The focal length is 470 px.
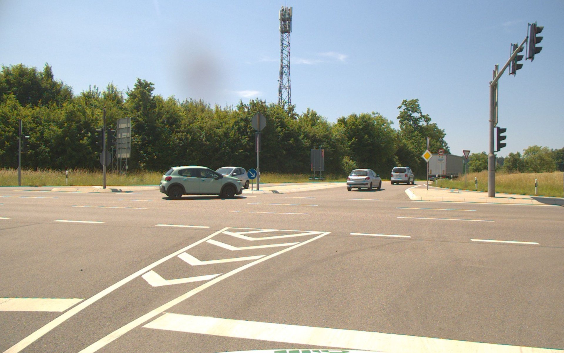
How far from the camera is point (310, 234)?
11.8 m

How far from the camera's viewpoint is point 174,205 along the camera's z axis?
19.2 m

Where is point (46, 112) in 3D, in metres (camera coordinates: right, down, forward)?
(-25.36, -6.18, 50.14)

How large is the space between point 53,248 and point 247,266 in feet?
13.7

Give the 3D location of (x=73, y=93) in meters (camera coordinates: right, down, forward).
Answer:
(-25.54, -9.08, 56.79)

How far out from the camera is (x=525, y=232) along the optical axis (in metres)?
12.7

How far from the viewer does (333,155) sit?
251 feet

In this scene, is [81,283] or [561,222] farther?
[561,222]

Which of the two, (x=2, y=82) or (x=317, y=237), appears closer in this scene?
(x=317, y=237)

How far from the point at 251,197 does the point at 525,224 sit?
42.5 ft

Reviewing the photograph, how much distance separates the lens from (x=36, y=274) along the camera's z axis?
22.4 feet

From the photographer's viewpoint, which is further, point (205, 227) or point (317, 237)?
point (205, 227)

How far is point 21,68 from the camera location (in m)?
55.1

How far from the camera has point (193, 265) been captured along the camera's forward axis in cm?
778

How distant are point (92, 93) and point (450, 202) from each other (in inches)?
2015

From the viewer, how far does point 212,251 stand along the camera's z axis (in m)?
9.03

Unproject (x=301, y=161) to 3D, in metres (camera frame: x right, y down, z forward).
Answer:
(2.10, -1.64, 68.74)

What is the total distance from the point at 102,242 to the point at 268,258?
12.7ft

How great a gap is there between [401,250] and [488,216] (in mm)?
8248

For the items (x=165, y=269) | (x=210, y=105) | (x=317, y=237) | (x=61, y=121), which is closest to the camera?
(x=165, y=269)

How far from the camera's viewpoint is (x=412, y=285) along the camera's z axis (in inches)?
259

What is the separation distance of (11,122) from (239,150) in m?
24.3

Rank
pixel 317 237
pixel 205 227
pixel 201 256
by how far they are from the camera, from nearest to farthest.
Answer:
pixel 201 256, pixel 317 237, pixel 205 227
